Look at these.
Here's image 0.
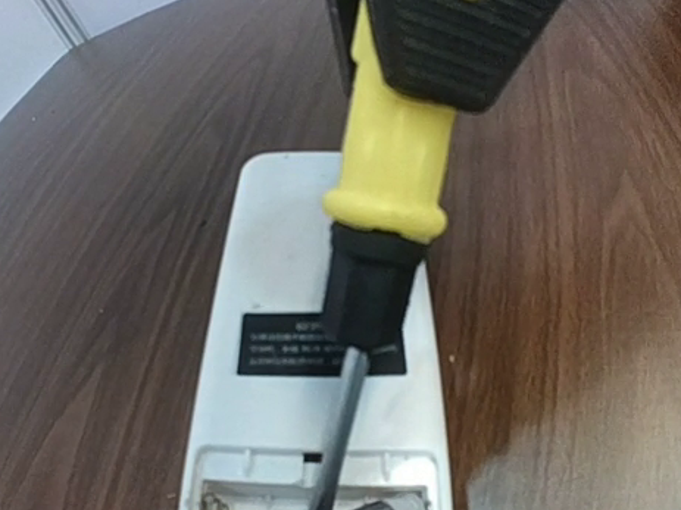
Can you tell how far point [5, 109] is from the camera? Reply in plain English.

It's about 54 centimeters away.

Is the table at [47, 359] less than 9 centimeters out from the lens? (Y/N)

N

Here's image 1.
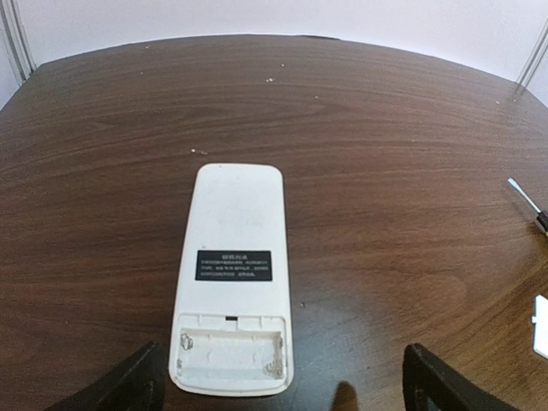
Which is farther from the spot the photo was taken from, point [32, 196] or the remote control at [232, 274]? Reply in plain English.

Point [32, 196] is further.

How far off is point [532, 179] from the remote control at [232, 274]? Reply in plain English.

The distance is about 36 centimeters.

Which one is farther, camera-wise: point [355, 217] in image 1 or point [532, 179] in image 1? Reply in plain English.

Point [532, 179] in image 1 is the more distant one.

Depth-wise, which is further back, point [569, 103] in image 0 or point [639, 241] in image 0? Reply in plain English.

That's point [569, 103] in image 0.

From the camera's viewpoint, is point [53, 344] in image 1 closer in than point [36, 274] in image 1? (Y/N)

Y

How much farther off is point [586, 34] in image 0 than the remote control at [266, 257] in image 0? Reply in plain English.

It's 9 centimeters deeper.

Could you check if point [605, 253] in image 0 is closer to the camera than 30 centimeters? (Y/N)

Y

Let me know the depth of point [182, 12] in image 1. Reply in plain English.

36 centimeters from the camera.

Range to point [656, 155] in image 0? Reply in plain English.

Approximately 15 centimeters.

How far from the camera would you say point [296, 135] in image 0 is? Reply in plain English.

About 23 centimeters from the camera.

